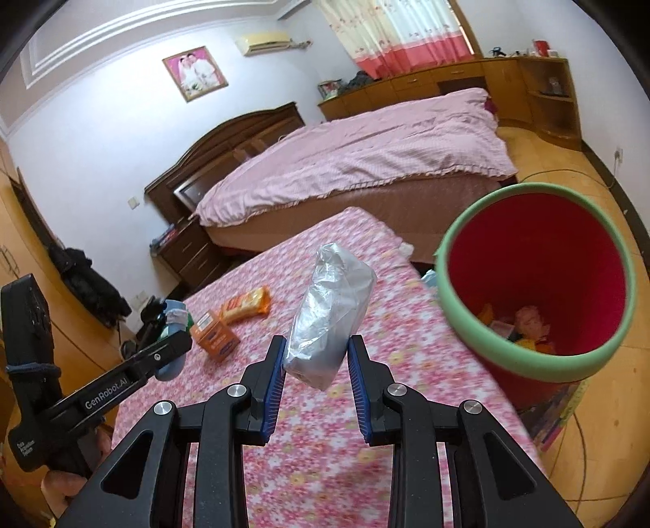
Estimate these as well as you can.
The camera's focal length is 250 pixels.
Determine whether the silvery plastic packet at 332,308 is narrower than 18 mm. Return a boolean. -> False
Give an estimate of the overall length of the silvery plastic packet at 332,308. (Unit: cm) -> Approx. 6.7 cm
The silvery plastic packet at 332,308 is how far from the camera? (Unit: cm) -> Approx. 11.6 cm
